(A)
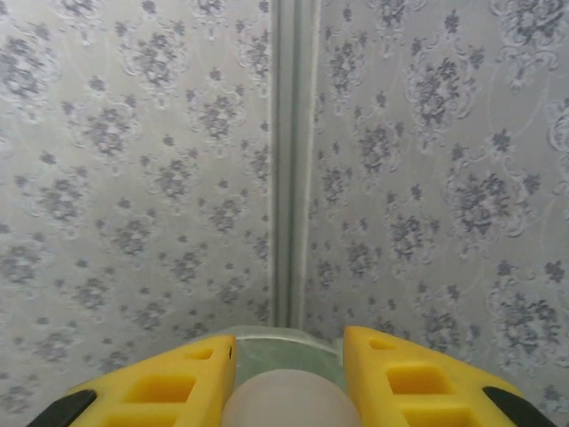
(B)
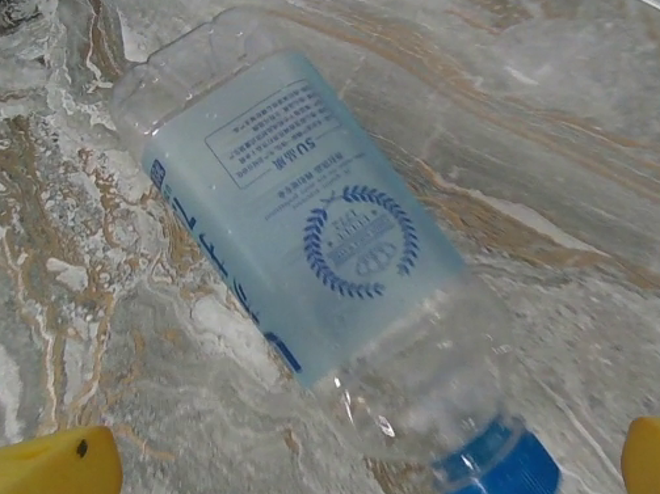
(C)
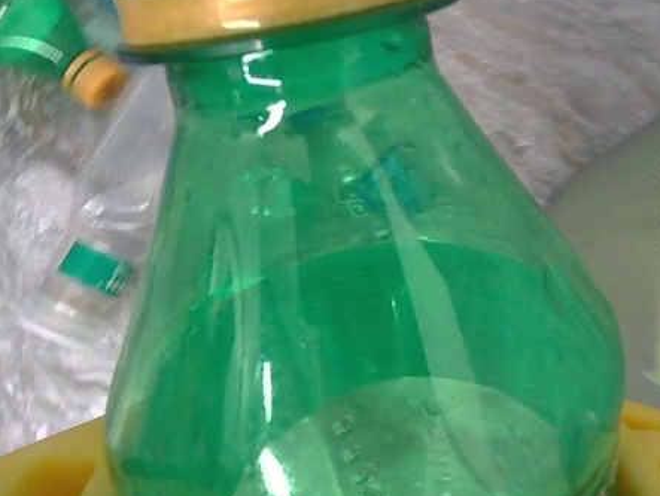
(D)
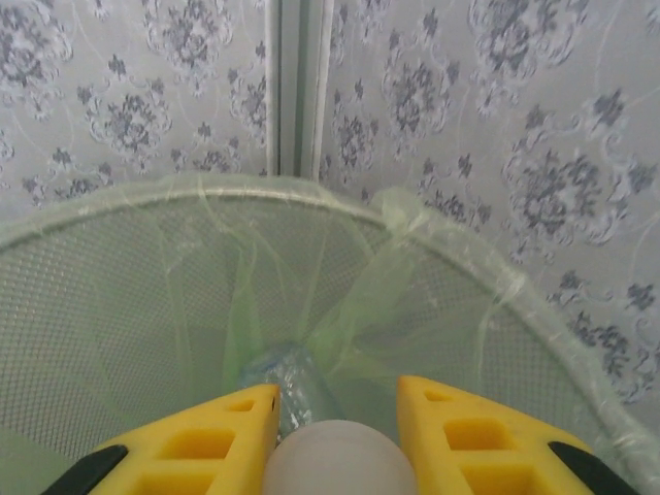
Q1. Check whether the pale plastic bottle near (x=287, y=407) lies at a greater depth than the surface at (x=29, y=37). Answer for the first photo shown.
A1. No.

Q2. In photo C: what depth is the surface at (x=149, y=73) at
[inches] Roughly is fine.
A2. 13 inches.

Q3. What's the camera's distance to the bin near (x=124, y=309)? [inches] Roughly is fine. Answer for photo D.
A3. 8 inches.

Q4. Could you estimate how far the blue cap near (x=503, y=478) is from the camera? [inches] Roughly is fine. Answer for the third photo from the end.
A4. 5 inches.

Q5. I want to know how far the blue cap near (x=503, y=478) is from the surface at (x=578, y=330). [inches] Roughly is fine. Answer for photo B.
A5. 3 inches.

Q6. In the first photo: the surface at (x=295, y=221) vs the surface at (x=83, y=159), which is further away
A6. The surface at (x=295, y=221).

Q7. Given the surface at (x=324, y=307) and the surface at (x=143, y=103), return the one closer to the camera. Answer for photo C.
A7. The surface at (x=324, y=307).

